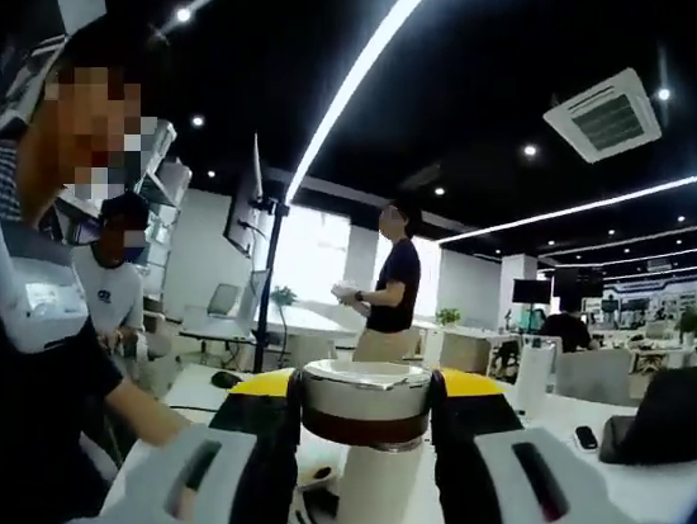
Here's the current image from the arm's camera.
1. What's the camera's distance to pixel <247, 424>, in m? Digits only.
0.07
2. Say how far pixel <303, 185> is from pixel <577, 130>. Give it in m. Digits only.
3.91
3. distance camera pixel <461, 428>
Give it in m. Digits only.
0.07
4. How far is pixel <303, 185> from where the picture was taken, in m? Digits only.
4.25
5. Order pixel <577, 130> and pixel <464, 149> by distance to the camera: which is closest?
pixel <577, 130>
6. Need depth of pixel <586, 270> from the camera. Give it in m. Digits only.
2.09
7. What distance is pixel <312, 421> from the camera at, in m? Digits only.
0.09
8. How far off is pixel <586, 270> from pixel <464, 149>, in m? Digits only.
2.07
